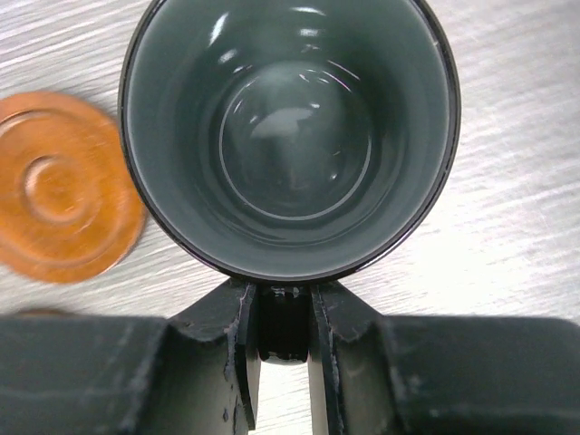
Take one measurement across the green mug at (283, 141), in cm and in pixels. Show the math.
True size ≈ 9.3 cm
Endpoints: (122, 141), (457, 141)
Size in pixels = 457 − 122 = 335 px
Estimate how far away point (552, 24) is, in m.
0.19
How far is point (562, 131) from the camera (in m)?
0.20
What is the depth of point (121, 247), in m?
0.20
